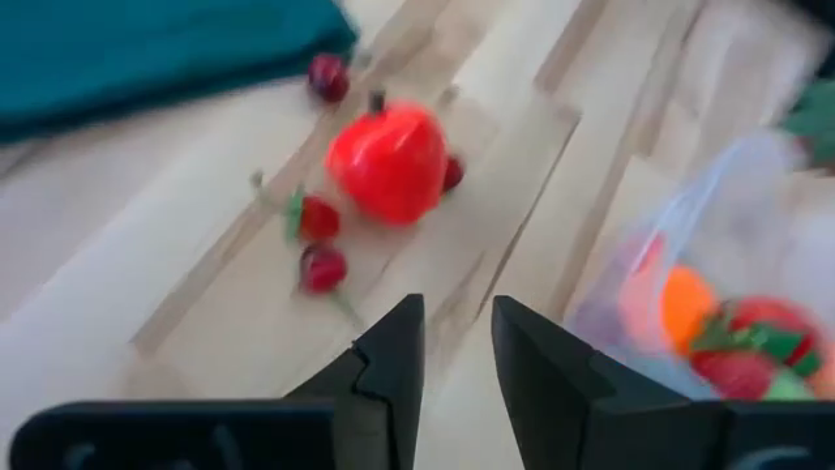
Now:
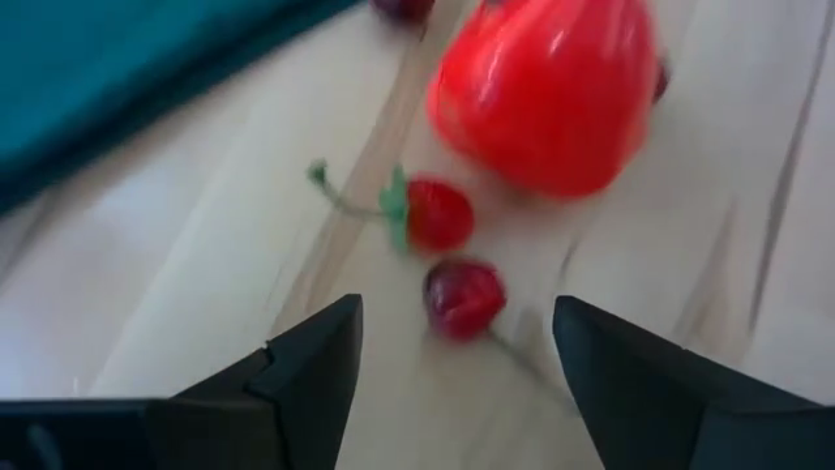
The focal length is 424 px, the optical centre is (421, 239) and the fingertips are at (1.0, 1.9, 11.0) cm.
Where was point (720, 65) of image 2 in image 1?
[499, 170]
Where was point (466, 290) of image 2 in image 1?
[327, 261]
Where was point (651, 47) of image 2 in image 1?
[440, 159]
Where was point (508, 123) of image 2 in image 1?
[367, 180]
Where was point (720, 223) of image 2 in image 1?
[475, 259]
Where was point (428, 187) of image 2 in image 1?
[316, 202]
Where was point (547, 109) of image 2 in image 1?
[386, 176]
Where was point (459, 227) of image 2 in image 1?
[329, 228]
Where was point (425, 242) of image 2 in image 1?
[308, 231]
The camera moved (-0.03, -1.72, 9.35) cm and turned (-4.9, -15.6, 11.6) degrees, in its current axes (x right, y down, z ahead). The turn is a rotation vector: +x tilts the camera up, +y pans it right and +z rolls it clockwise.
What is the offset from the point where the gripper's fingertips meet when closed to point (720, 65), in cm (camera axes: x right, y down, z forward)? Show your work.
In image 1: (499, 170)
Lens distortion: small
With the camera's turn undone = (499, 170) rotated by (4.9, 15.6, -11.6) degrees = (608, 96)
Parallax in x = 608 - 720 = -112 px
Pixels from centre = 608 - 421 = 187 px
Depth = (focal length · move right - pixels from centre · move ahead) / parallax = (424 · (-0.03) - 187 · 9.35) / (-112) = (-12.72 - 1748.45) / (-112) = -1761.17 / (-112) = 15.7 cm
Right of the camera ≈ 11.3 cm
Down from the camera ≈ -6.5 cm
From the fingertips = (right, down, depth) - fingertips = (11.3, -6.5, 15.7) - (1.0, 1.9, 11.0) = (10.3, -8.4, 4.7) cm
If I closed now, would that point be between the fingertips? no
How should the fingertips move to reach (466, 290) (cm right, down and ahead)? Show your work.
In image 1: (327, 261)
Lens distortion: small
With the camera's turn undone = (327, 261) rotated by (4.9, 15.6, -11.6) degrees = (446, 231)
Parallax in y = 231 - 290 = -59 px
Pixels from centre = 231 - 239 = -8 px
Depth = (focal length · move down - pixels from centre · move ahead) / parallax = (424 · (-1.72) - (-8) · 9.35) / (-59) = (-729.28 - (-74.8)) / (-59) = -654.48 / (-59) = 11.1 cm
Right of the camera = (x - centre x) · depth / focal length = (466 - 421) · 11.1 / 424 = 1.2 cm
Down from the camera = (y - centre y) · depth / focal length = (290 - 239) · 11.1 / 424 = 1.3 cm
From the fingertips = (right, down, depth) - fingertips = (1.2, 1.3, 11.1) - (1.0, 1.9, 11.0) = (0.2, -0.6, 0.1) cm
If I closed now, would that point be between the fingertips? yes
